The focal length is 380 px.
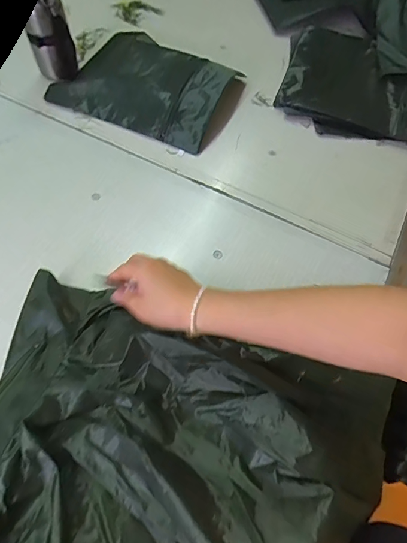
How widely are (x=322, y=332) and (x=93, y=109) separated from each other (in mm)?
588

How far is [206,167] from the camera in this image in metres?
0.65

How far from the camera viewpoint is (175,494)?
1.239ft

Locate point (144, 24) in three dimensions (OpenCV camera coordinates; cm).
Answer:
(-13.3, -55.5, 85.4)

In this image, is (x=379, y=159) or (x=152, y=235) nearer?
(x=152, y=235)

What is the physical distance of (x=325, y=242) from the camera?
595 mm

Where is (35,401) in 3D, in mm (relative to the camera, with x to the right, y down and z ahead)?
(-193, 149, 435)

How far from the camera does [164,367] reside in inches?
18.44

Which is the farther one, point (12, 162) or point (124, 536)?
point (12, 162)

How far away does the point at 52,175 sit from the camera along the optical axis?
2.064ft

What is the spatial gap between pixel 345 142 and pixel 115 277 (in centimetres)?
52.5

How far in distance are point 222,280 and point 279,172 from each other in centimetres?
24.3

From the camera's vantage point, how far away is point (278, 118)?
0.71 m

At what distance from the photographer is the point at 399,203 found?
61.7cm

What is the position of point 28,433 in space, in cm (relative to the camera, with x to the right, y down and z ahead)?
(-18.9, 17.5, 41.1)

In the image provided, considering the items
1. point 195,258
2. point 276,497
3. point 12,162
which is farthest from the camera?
point 12,162

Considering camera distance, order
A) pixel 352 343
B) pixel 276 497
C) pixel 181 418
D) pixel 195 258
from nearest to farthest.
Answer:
pixel 352 343 < pixel 276 497 < pixel 181 418 < pixel 195 258

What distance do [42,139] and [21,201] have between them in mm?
134

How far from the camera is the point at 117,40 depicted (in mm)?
768

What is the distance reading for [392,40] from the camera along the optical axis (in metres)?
0.81

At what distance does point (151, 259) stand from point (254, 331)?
0.461 feet

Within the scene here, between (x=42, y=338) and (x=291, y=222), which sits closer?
(x=42, y=338)

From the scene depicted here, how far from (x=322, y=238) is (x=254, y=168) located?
0.17 m
